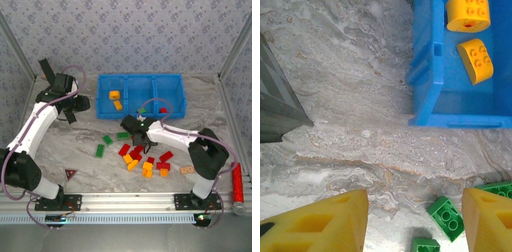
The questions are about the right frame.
From the end effector fingertips to the green brick at pixel (448, 218) it is 21.6 centimetres.
